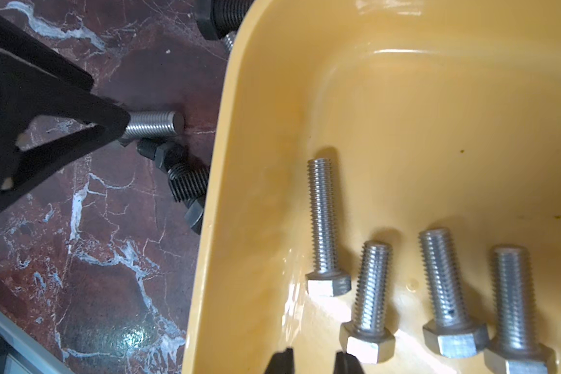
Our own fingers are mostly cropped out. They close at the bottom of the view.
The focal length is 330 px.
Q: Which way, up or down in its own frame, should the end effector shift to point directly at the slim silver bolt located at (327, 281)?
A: Go down.
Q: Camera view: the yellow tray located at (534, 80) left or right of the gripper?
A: Right, that's it.
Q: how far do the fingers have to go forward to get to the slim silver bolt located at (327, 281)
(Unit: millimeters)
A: 58 mm or so.
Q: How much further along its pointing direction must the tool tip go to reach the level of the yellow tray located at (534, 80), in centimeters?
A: 8.4 cm more.
